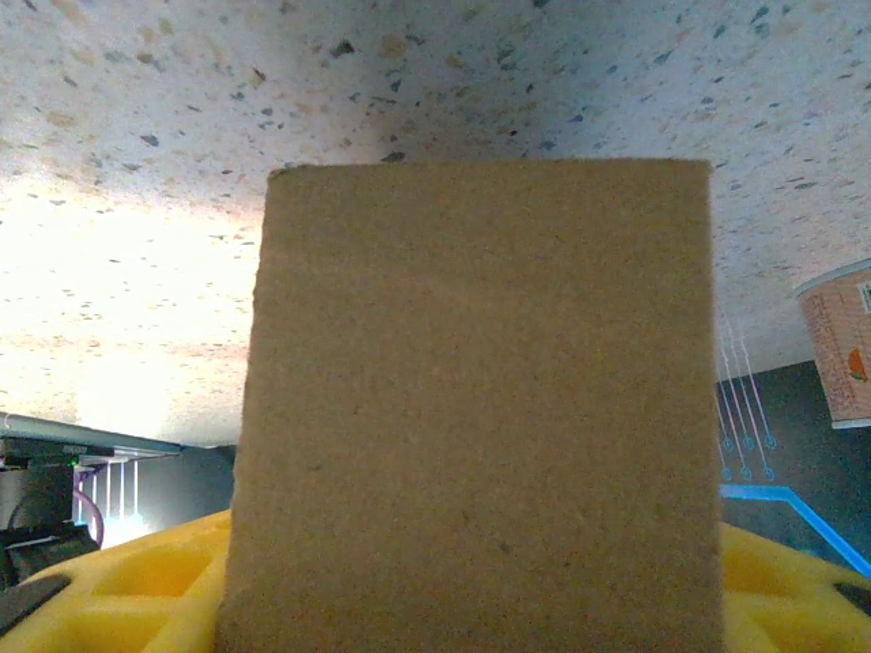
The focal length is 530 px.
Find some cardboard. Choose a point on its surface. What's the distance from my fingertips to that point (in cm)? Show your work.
Where the fingertips would meet: pixel (442, 520), depth ≈ 9.3 cm
Cardboard: pixel (477, 408), depth ≈ 5.4 cm
Ahead = object depth − fingertip depth = 5.4 − 9.3 = -3.9 cm
Right of the fingertips ≈ 0.3 cm
Down from the fingertips ≈ -2.6 cm
Distance = √(ahead² + right² + down²) = √((-3.9)² + 0.3² + (-2.6)²) = 4.7 cm
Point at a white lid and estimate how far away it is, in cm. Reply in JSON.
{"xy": [853, 422], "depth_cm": 21.3}
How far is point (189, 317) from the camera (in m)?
0.172
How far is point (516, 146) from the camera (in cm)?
9.8
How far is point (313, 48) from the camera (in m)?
0.070
